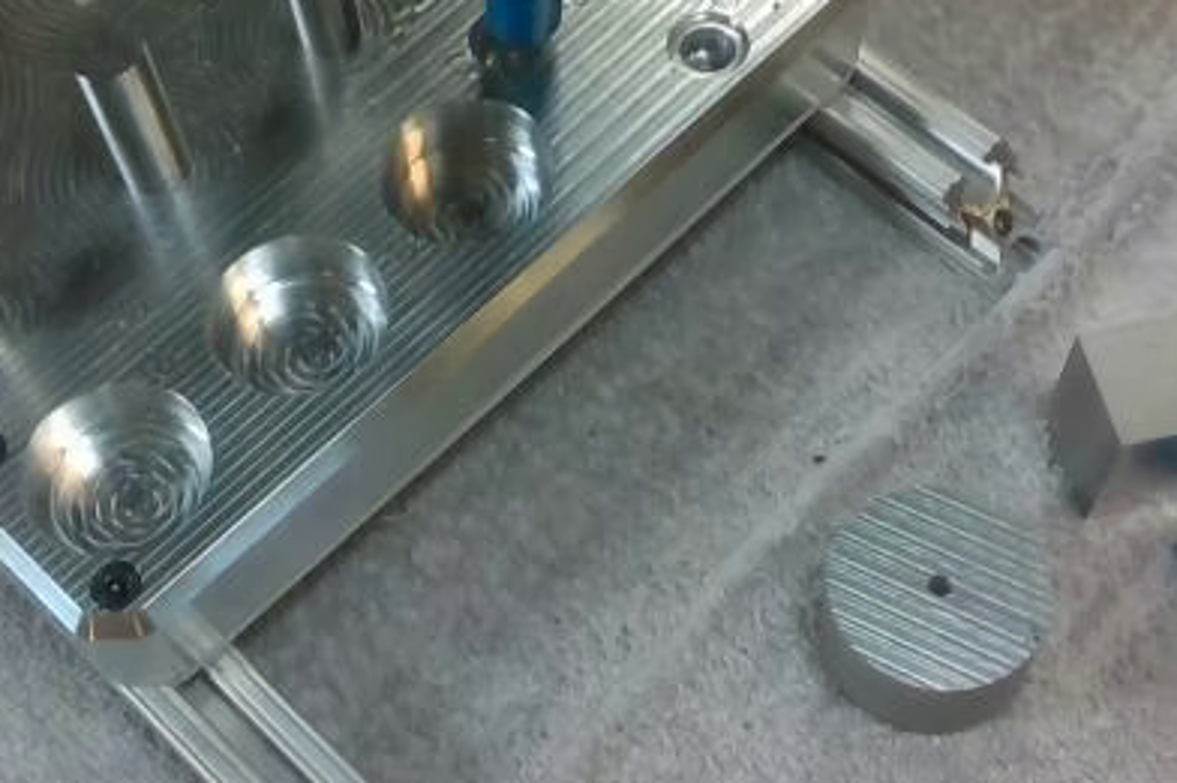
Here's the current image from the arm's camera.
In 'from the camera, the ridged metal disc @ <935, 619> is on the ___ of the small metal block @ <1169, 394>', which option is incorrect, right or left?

Right.

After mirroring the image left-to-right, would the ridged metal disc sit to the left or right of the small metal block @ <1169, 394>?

Right.

